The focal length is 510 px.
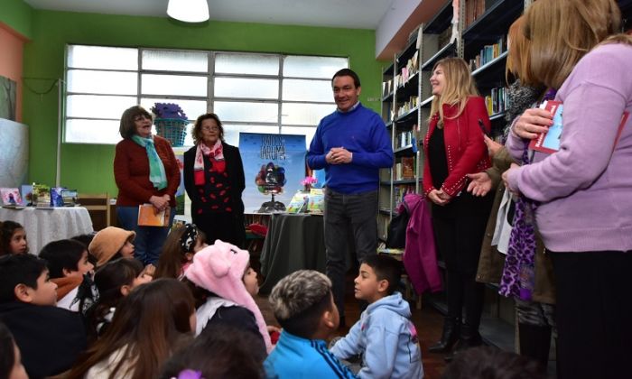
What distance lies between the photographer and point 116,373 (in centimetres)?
117

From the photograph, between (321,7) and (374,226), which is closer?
(374,226)

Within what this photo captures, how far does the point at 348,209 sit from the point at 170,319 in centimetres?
174

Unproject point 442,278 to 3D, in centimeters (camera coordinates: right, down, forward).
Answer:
(96, 67, 385)

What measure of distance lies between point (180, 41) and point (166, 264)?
17.0ft

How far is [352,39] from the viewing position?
7.16 m

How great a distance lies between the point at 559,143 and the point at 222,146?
2526 mm

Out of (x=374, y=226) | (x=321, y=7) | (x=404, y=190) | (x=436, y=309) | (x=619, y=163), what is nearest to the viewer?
(x=619, y=163)

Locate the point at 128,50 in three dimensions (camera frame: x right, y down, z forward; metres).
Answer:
(-2.54, -1.88, 6.89)

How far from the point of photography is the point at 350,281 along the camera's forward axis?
4.94 metres

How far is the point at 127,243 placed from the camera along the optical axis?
2.82 m

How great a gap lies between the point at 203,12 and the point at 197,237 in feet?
11.0

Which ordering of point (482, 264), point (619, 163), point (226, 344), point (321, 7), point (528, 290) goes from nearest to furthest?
point (226, 344)
point (619, 163)
point (528, 290)
point (482, 264)
point (321, 7)

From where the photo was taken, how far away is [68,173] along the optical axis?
6715 mm

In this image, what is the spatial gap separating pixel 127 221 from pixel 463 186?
2097mm

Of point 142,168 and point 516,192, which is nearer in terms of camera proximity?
point 516,192

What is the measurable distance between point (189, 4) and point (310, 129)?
2.65m

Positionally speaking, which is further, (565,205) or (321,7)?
(321,7)

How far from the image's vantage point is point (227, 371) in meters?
0.78

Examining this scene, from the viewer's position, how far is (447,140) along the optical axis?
8.28 ft

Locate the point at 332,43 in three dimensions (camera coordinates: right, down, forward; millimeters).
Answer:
(236, -2057, 7168)

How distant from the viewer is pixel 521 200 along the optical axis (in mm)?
1349

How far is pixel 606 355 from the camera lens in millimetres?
1021
